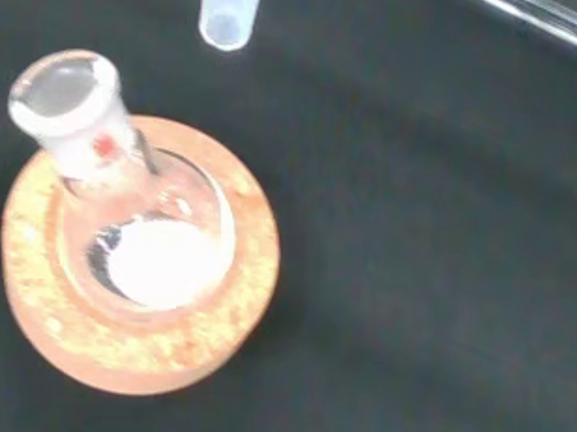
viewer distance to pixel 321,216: 38 centimetres
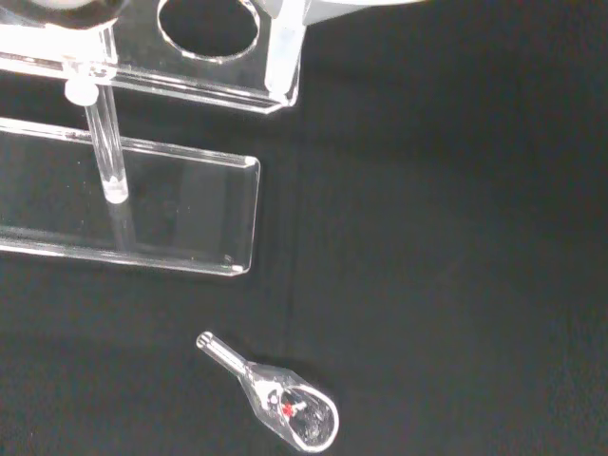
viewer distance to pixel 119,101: 46 centimetres
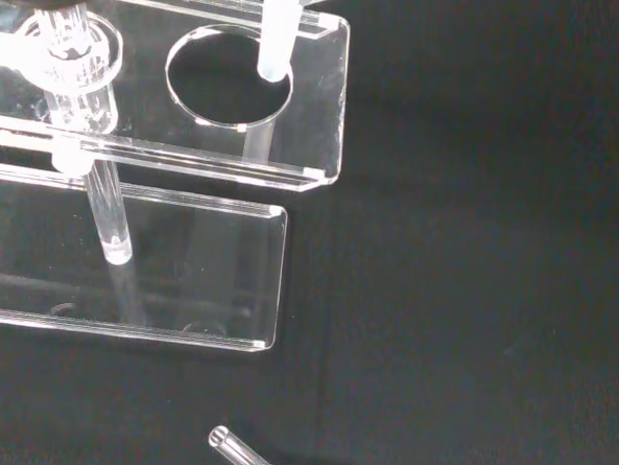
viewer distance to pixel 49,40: 21 centimetres
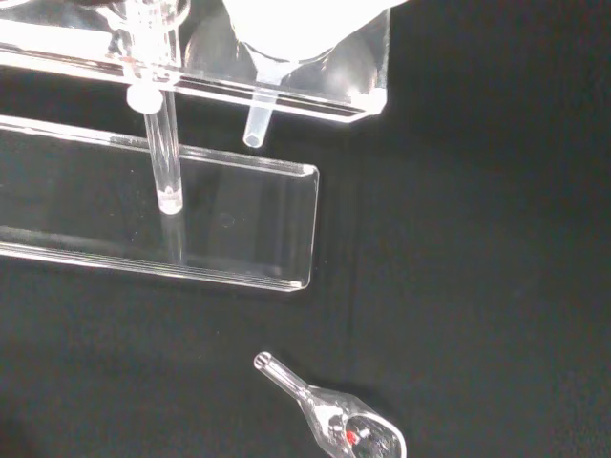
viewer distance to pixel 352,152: 45 centimetres
